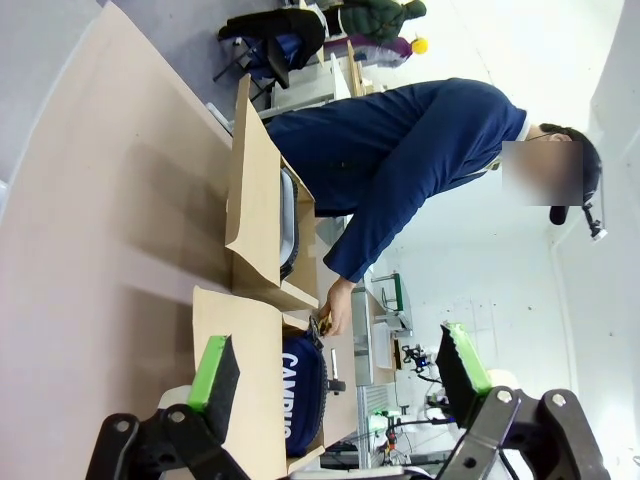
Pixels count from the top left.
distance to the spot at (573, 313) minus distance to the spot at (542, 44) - 79 cm.
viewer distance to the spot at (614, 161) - 218 cm.
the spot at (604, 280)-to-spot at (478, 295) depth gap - 132 cm.
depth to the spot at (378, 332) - 256 cm.
